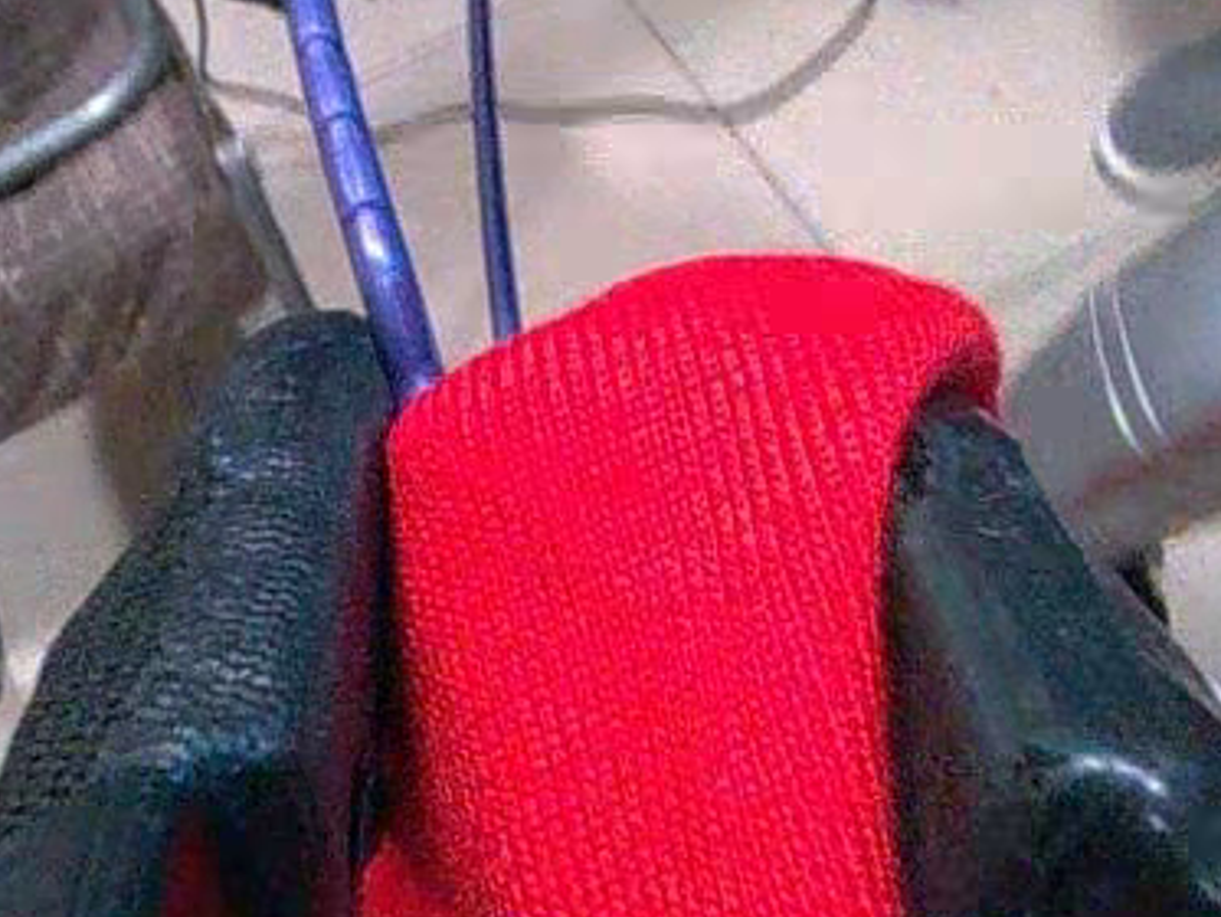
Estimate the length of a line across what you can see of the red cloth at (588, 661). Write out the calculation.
Real size ≈ 2.7 cm
Opposite edges: (400, 649), (883, 681)
Size in pixels = sqrt((883 - 400)^2 + (681 - 649)^2) = 484 px
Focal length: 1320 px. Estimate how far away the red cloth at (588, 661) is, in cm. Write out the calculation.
Depth = focal length * real size / size in pixels = 1320 * 2.7 / 484 = 7.4 cm
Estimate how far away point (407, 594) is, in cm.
7.8
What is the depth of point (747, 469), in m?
0.074
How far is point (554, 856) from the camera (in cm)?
7.2
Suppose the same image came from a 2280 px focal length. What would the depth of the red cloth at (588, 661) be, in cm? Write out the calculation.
Depth = focal length * real size / size in pixels = 2280 * 2.7 / 484 = 12.7 cm
